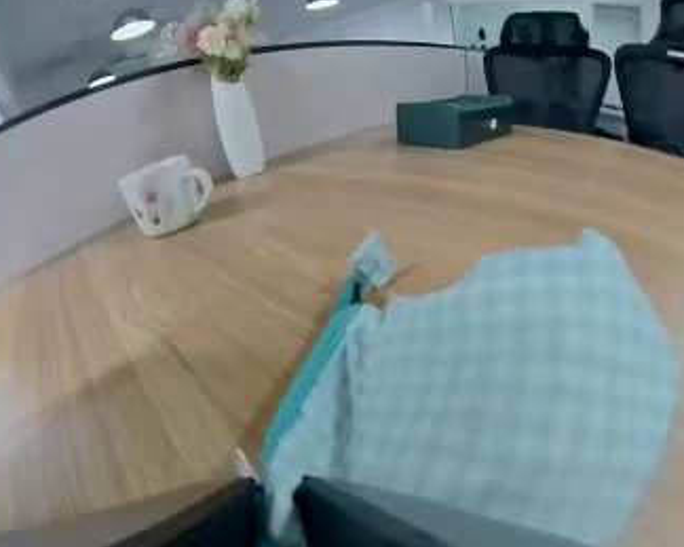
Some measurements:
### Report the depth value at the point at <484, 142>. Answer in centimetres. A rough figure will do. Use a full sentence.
Relative to the camera, the point at <484, 142> sits at a depth of 60 centimetres.

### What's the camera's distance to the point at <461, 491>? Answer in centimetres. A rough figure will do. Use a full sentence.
The point at <461, 491> sits 11 centimetres from the camera.

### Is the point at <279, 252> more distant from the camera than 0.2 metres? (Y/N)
Y

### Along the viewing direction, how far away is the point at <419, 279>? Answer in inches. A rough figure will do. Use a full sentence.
The distance between the lens and the point at <419, 279> is 9 inches.

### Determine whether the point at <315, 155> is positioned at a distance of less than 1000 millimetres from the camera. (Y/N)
Y

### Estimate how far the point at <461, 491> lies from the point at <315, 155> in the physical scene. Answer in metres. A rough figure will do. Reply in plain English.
Straight-line distance, the point at <315, 155> to the point at <461, 491>: 0.65 metres.

